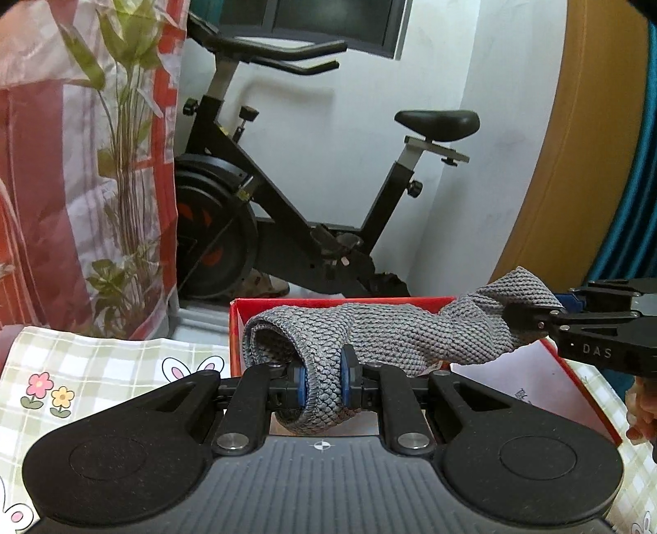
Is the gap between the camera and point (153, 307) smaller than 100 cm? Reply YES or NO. YES.
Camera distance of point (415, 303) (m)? 0.281
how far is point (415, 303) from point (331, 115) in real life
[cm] 93.9
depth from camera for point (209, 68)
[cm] 77.5
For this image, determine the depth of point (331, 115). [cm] 99.6
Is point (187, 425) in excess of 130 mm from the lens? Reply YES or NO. NO.
